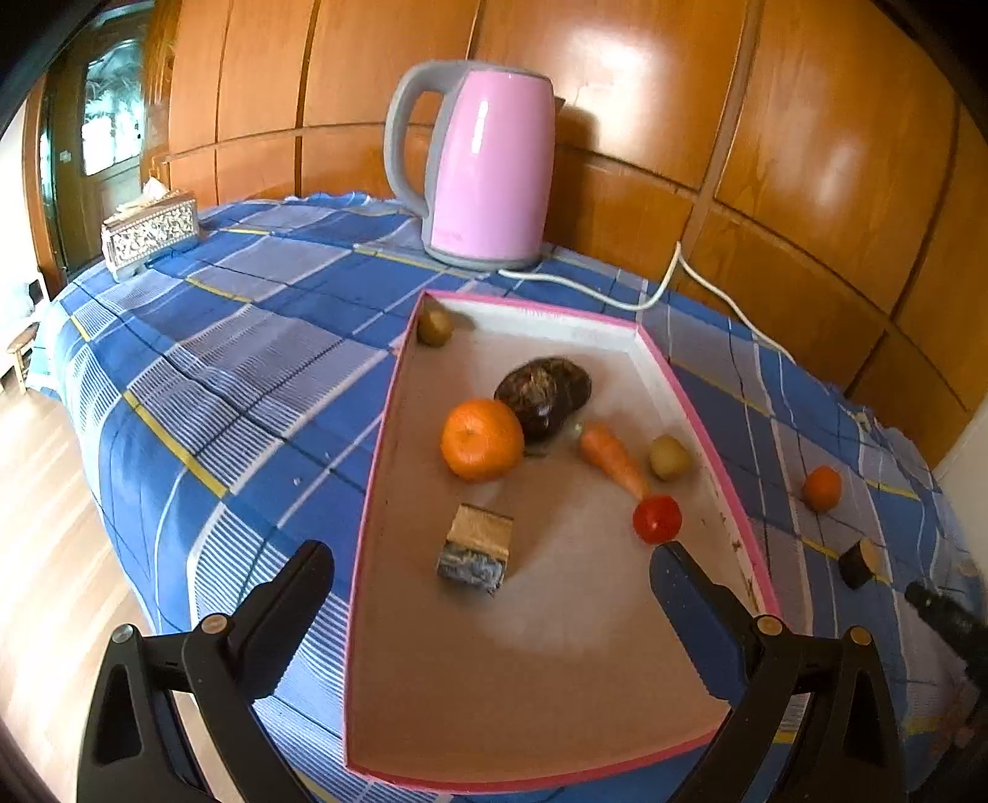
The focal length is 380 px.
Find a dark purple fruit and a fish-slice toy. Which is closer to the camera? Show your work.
Dark purple fruit: pixel (544, 390), depth ~ 20.6 cm
Fish-slice toy: pixel (475, 550), depth ~ 13.6 cm
Depths: 13.6 < 20.6
Closer to the camera: fish-slice toy
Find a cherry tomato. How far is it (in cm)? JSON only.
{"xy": [657, 517], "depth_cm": 17.2}
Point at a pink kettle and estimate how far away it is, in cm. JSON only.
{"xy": [486, 159], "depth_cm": 31.5}
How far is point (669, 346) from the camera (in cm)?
35.9
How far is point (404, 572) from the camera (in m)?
0.155
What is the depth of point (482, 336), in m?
0.295
